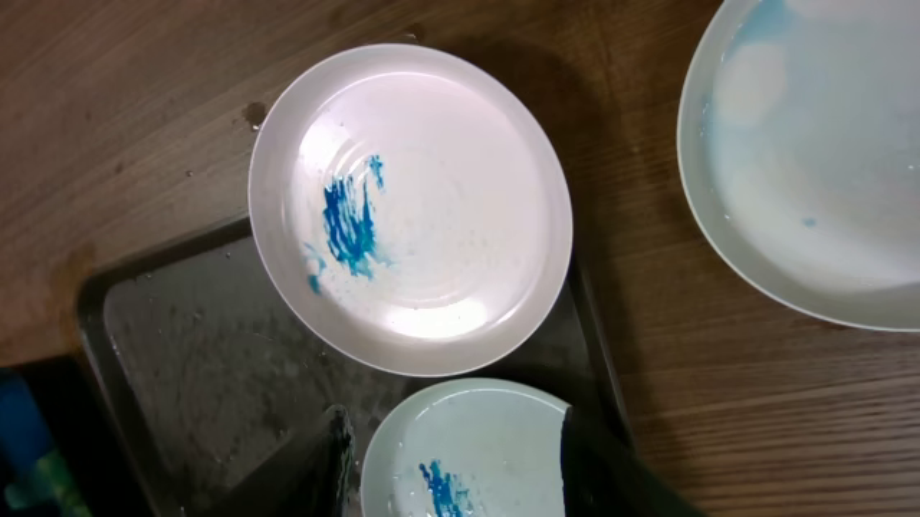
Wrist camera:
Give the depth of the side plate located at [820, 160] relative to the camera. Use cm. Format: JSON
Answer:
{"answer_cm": 21.7}
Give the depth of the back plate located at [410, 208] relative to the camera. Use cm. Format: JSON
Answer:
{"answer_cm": 26.6}
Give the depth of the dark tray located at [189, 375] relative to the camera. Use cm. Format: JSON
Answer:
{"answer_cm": 37.2}
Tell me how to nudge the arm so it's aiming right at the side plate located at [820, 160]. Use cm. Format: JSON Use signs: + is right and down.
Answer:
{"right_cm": 17.0, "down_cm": -2.3}
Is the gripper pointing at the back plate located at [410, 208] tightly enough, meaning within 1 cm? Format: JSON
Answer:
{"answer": false}
